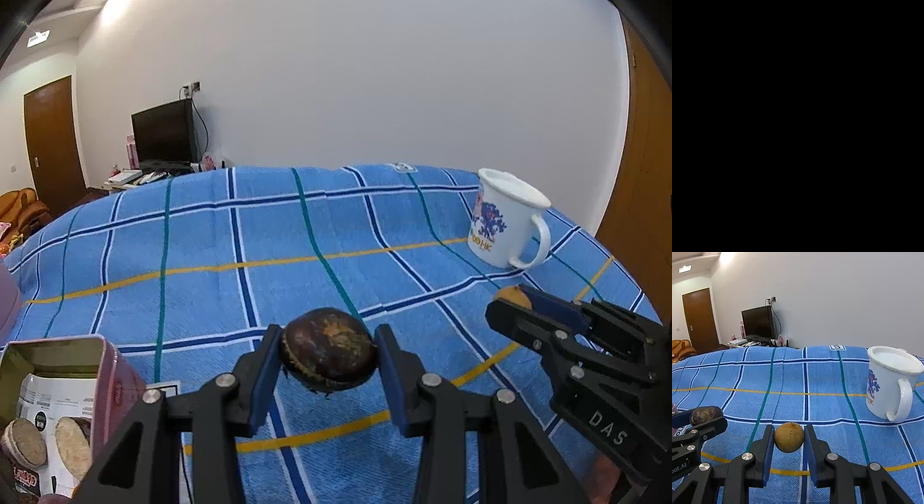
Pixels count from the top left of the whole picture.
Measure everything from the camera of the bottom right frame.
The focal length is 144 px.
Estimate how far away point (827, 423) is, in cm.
19.8
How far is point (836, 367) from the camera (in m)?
0.281
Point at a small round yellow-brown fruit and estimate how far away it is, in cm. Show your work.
Position in the image: (789, 437)
Endpoints: (789, 422), (789, 453)
Span in the image = 453 - 422 = 31 px
Physical span ≈ 2.5 cm
Distance from the camera = focal length * physical span / span in the image = 144 * 2.5 / 31 = 11.6 cm
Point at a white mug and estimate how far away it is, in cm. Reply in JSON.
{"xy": [891, 383], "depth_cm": 15.4}
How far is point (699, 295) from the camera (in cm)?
287.2
